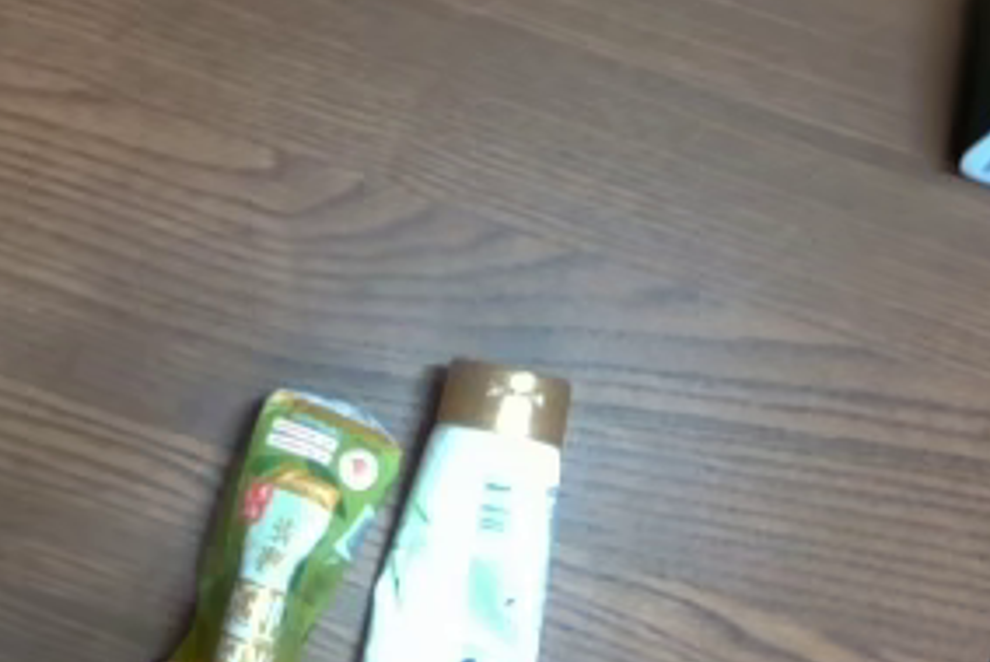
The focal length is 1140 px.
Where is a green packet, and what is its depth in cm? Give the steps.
Pixel: (320, 467)
Endpoints: (204, 566), (321, 614)
Apparent size = sqrt((321 - 204)**2 + (614 - 566)**2) = 126 px
Real size ~ 4.5 cm
Distance = focal length * real size / apparent size = 1140 * 4.5 / 126 = 40.7 cm
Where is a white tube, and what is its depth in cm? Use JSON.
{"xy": [453, 642], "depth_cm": 40.7}
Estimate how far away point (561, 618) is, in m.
0.446
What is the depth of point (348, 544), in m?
0.403
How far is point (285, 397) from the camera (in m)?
0.417
